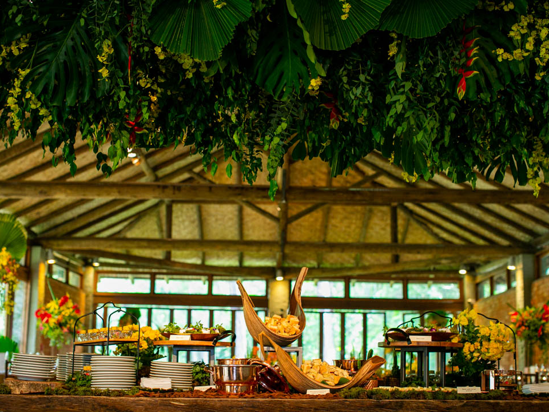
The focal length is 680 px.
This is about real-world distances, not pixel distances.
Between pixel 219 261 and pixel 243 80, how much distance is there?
46.4 feet

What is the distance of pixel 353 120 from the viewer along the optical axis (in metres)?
2.96

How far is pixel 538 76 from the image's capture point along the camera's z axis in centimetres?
272

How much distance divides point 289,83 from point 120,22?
679 millimetres

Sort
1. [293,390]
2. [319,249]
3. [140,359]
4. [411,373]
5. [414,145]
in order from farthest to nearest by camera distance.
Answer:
[319,249]
[411,373]
[140,359]
[293,390]
[414,145]

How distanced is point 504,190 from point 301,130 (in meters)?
8.73

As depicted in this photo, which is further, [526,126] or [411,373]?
[411,373]

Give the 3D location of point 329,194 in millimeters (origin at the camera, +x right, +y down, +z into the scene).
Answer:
(956, -193, 11727)

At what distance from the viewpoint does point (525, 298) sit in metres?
13.4

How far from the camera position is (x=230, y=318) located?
669 inches

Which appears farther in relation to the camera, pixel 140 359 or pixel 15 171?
pixel 15 171

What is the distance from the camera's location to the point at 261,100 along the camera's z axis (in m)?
3.08

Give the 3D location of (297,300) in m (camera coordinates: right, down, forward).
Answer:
(0.14, 0.60, 4.28)

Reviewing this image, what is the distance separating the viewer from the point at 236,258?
55.2 feet

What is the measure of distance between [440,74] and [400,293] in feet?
49.1

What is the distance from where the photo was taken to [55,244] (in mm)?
13906

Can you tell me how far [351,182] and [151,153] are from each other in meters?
4.47

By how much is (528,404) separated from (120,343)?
8.91ft

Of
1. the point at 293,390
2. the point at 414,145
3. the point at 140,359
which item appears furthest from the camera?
the point at 140,359

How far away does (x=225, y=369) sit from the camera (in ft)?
11.2

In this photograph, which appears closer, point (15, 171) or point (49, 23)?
point (49, 23)

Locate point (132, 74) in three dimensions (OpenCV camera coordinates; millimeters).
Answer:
(-565, -522, 2702)

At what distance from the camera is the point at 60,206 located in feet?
44.3
